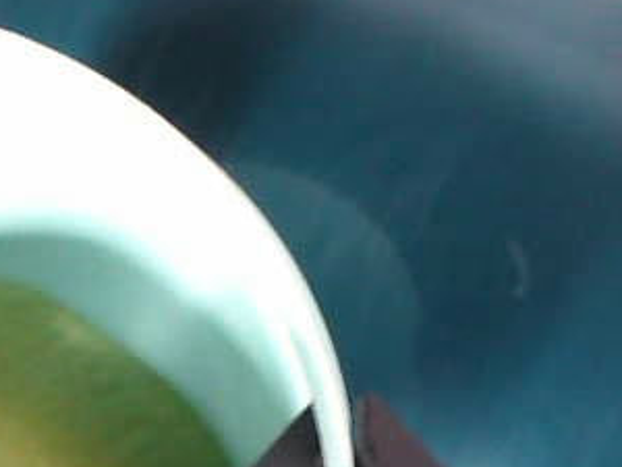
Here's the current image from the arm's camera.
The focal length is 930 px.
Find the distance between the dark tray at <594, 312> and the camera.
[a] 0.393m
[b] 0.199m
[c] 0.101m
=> b
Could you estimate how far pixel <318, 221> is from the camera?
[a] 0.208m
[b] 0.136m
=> a
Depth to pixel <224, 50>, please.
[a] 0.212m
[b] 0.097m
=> a
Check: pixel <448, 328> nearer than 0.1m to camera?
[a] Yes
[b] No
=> b
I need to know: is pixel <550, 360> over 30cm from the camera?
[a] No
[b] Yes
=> a
